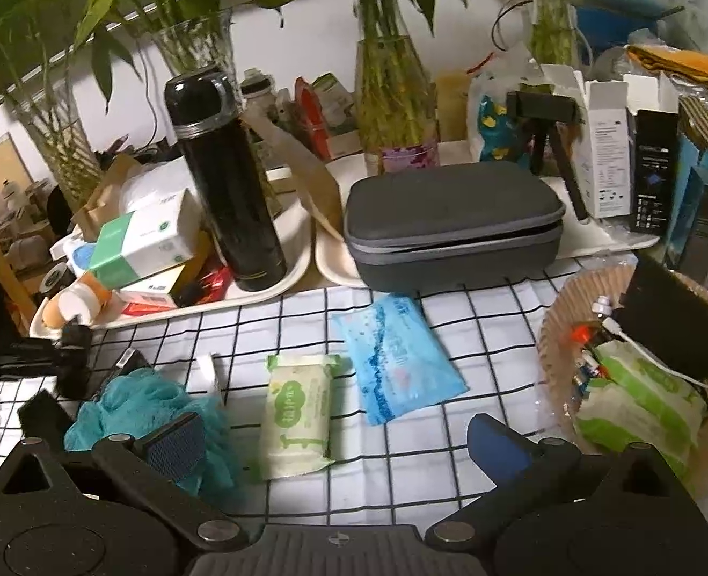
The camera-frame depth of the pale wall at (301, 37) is 836 mm.
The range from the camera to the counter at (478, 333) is 343 mm.
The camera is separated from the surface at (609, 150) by 359 mm.
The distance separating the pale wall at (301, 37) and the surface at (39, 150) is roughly 653 mm.
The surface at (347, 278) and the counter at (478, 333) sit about 144 mm from each other.
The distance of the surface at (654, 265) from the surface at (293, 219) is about 430 mm.
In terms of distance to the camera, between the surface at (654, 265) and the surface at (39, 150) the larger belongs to the surface at (39, 150).
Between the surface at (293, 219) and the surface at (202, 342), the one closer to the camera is the surface at (202, 342).
